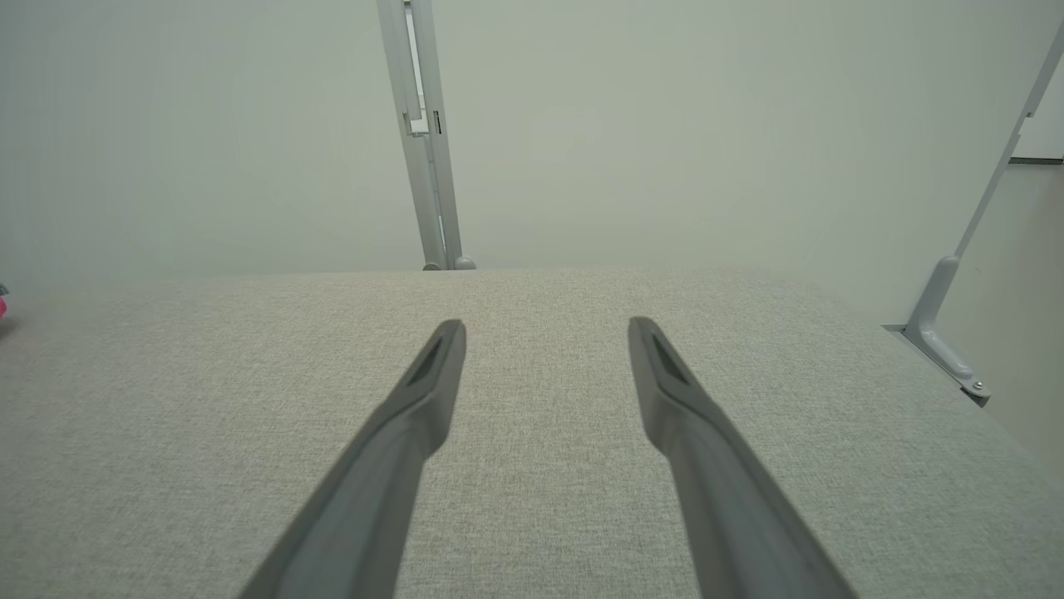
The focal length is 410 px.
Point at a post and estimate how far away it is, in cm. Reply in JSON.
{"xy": [424, 150], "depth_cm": 70.3}
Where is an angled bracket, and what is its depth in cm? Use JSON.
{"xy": [930, 314], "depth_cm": 83.5}
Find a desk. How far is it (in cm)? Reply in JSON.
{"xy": [166, 374], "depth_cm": 30.7}
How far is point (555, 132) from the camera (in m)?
0.69
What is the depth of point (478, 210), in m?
0.76
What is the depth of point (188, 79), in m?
0.64
